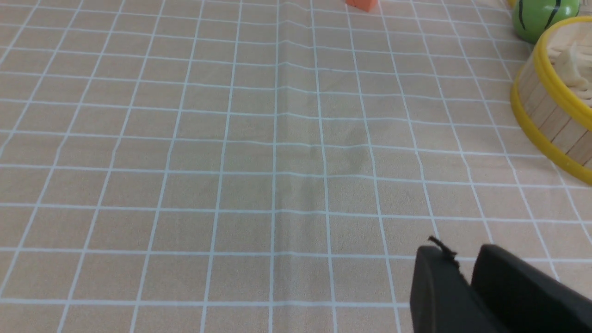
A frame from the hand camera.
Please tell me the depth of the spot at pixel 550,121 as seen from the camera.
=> 41.5 cm.
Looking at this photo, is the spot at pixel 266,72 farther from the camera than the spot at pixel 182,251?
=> Yes.
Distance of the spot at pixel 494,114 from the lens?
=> 46.9 cm.
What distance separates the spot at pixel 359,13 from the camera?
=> 56.6 cm.
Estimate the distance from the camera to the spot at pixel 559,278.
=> 34.7 cm.
